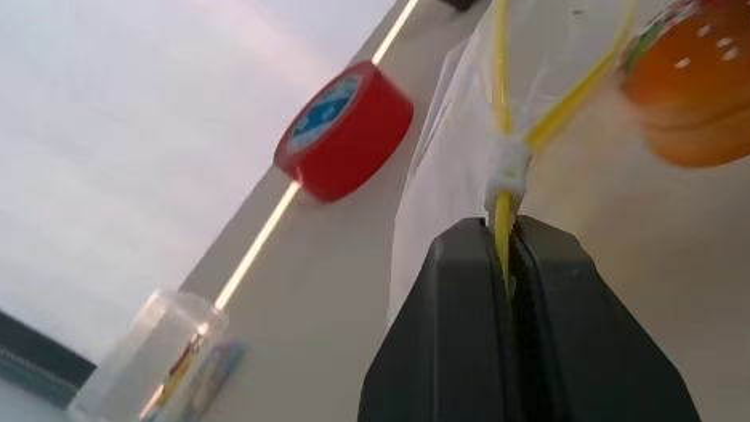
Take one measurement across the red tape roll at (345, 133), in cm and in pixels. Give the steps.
True size ~ 10.0 cm
Edges: (299, 180), (393, 86)
Size in pixels = sqrt((393 - 299)**2 + (180 - 86)**2) = 133 px
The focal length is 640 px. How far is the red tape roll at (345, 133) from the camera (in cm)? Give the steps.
Depth = focal length * true size / size in pixels = 640 * 10.0 / 133 = 48.1 cm
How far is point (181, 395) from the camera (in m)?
0.39
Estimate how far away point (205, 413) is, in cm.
39.4
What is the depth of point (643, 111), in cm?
17.2
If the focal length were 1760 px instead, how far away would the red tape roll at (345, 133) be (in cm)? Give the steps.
Depth = focal length * true size / size in pixels = 1760 * 10.0 / 133 = 132.3 cm
